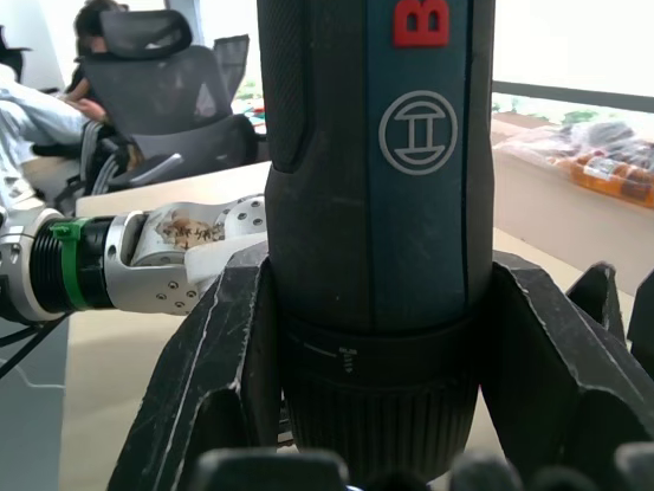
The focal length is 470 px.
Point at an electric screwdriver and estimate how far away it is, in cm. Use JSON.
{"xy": [376, 11], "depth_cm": 5.9}
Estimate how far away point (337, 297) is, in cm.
7.0
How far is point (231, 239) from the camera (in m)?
0.239
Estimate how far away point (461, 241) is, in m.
0.069
